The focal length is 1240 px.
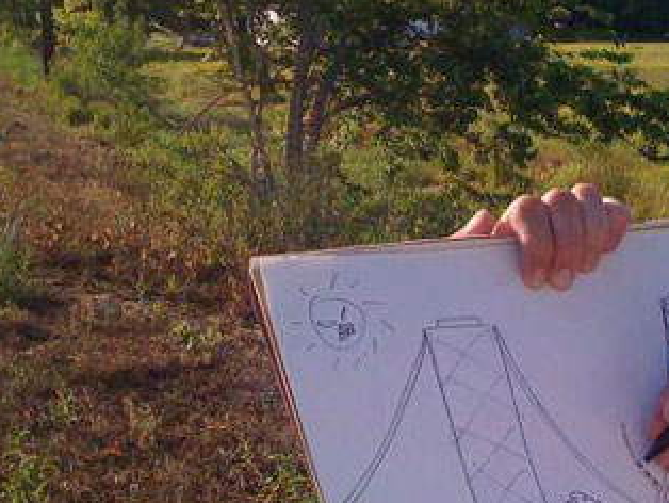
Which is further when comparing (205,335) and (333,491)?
(205,335)

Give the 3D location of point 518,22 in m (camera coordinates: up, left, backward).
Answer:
(1.39, -1.12, -7.49)

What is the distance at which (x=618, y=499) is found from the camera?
5.57ft

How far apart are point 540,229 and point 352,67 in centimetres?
610

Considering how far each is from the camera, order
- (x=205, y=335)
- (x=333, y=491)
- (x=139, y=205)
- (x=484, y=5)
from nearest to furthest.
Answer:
(x=333, y=491), (x=205, y=335), (x=484, y=5), (x=139, y=205)

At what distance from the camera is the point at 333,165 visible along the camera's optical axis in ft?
26.4

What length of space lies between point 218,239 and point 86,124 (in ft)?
37.0

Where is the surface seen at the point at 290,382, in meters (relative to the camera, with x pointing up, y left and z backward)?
(-0.18, 0.06, -1.67)

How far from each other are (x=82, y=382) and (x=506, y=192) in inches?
130

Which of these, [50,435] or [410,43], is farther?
[410,43]

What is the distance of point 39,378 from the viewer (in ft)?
18.9

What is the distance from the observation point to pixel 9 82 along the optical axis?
91.6 ft

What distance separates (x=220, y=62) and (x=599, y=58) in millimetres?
2775

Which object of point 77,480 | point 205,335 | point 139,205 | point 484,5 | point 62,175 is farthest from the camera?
point 62,175

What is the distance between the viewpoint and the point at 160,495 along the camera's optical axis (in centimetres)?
448

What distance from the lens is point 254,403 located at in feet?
17.9

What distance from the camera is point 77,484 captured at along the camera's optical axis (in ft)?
15.0

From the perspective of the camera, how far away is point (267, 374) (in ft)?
19.1

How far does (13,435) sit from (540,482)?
3692 mm

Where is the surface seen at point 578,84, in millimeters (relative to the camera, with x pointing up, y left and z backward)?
(1013, -1474, -7421)

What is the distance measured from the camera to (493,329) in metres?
1.77

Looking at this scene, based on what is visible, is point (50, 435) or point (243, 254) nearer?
point (50, 435)

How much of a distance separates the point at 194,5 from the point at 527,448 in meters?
7.29
